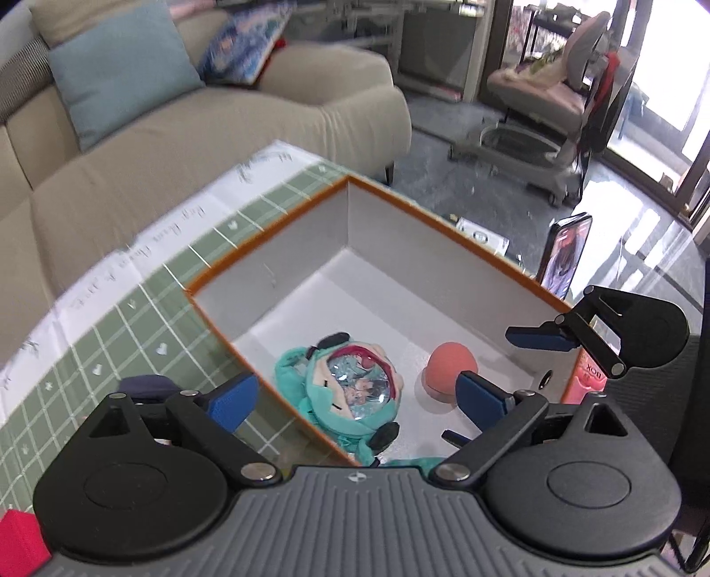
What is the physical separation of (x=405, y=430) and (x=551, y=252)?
21.0 centimetres

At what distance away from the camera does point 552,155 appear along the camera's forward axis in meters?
1.15

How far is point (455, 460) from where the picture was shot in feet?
0.20

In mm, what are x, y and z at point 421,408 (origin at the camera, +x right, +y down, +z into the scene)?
(65, 110, 307)

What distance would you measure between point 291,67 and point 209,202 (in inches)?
23.33

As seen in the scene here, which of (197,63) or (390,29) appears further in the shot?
(390,29)

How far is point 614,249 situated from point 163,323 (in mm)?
1470

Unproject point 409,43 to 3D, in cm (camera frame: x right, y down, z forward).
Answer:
(34.6, -161.4, 164.1)

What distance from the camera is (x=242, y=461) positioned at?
0.199ft

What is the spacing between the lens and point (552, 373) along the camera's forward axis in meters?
0.27

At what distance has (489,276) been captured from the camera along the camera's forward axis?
29.2cm

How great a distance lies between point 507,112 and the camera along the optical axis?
1.53m

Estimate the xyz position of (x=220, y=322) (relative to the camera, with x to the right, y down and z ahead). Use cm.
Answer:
(-13.3, 2.6, 30.6)

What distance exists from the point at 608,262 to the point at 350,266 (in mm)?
1142

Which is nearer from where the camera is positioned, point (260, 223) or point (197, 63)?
point (260, 223)

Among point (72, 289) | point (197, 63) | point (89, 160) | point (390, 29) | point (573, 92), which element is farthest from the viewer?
point (390, 29)

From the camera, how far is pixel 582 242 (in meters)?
0.26

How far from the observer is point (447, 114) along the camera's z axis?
5.172 ft

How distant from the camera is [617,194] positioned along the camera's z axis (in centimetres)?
124.7

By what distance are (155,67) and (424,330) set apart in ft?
3.48

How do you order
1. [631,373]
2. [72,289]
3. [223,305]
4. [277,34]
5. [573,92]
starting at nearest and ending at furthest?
[631,373]
[223,305]
[72,289]
[277,34]
[573,92]

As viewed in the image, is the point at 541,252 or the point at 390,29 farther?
the point at 390,29

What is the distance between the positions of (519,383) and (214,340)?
34.1 centimetres
